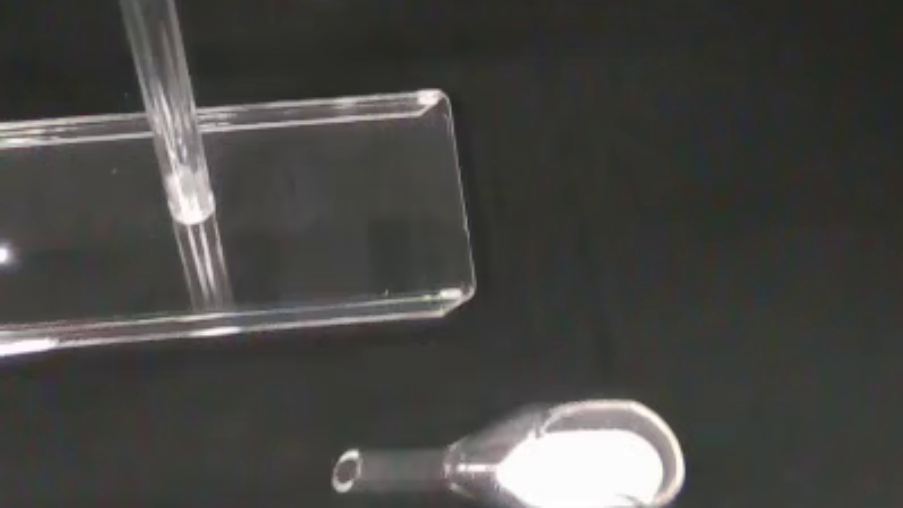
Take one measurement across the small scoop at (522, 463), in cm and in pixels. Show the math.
Physical size ≈ 10.9 cm
Edges: (334, 463), (684, 463)
Size in pixels = 684 - 334 = 350 px
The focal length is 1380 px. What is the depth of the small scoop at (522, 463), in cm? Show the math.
Depth = focal length · physical size / size in pixels = 1380 · 10.9 / 350 = 43.0 cm
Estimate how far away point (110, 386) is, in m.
0.463
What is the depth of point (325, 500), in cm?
43.3
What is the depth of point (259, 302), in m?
0.482
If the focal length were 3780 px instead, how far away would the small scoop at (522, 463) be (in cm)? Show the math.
Depth = focal length · physical size / size in pixels = 3780 · 10.9 / 350 = 117.7 cm
